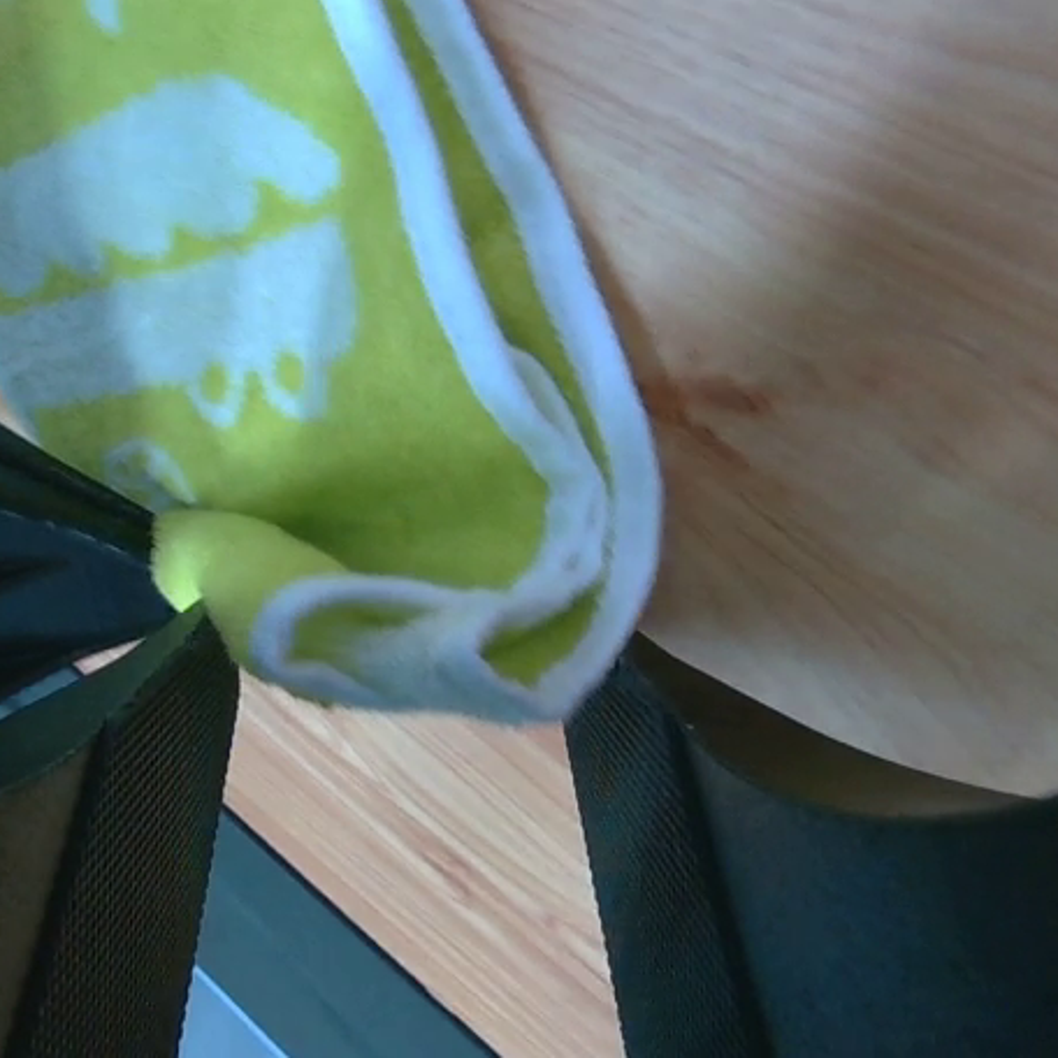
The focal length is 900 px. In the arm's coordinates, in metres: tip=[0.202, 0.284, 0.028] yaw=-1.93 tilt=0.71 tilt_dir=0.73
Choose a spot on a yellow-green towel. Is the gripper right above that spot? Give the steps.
Yellow-green towel: at (226, 193)
Spot straight below the gripper: (462, 567)
Offset right in the image ≈ -0.037 m
Offset up in the image ≈ 0.063 m
Image right, in the arm's axes = (cos(yaw), sin(yaw)) = (cos(-1.93), sin(-1.93)) = (-0.352, -0.936)
Image up, in the arm's axes = (-sin(yaw), cos(yaw)) = (0.936, -0.352)
Move = offset right × image right + offset up × image up = -0.037 × (-0.352, -0.936) + 0.063 × (0.936, -0.352) = (0.072, 0.012) m
Goal = tip + move = (0.202, 0.284) + (0.072, 0.012) = (0.274, 0.296) m
Length of the move = √(0.072² + 0.012²) = 0.073 m
Lined up (within 0.02 m)? 0.073 ≥ 0.02, so no
